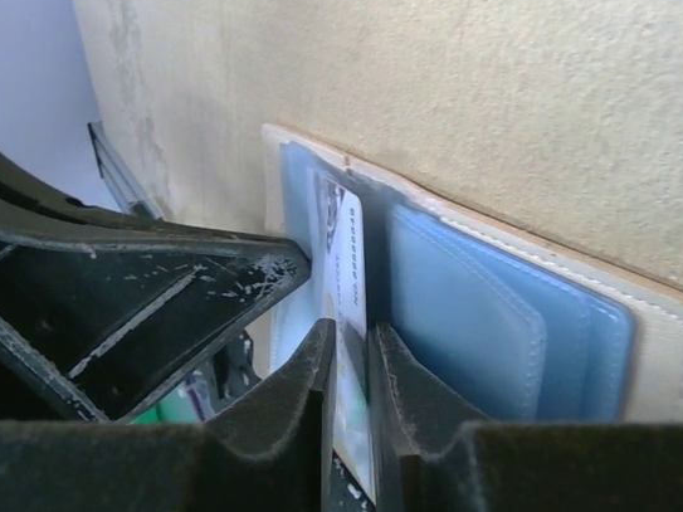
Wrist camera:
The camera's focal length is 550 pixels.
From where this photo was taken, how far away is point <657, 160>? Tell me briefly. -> The estimated depth of point <657, 160> from the camera is 7.9 centimetres.
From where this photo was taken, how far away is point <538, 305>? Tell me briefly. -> The estimated depth of point <538, 305> from the camera is 10.4 centimetres.
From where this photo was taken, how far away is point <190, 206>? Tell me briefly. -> The estimated depth of point <190, 206> from the camera is 33.9 centimetres.
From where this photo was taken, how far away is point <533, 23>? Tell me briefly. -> The estimated depth of point <533, 23> from the camera is 9.1 centimetres.
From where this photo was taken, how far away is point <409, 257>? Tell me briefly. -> The estimated depth of point <409, 257> from the camera is 13.8 centimetres.
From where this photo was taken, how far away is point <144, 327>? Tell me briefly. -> The estimated depth of point <144, 327> from the camera is 17.5 centimetres.
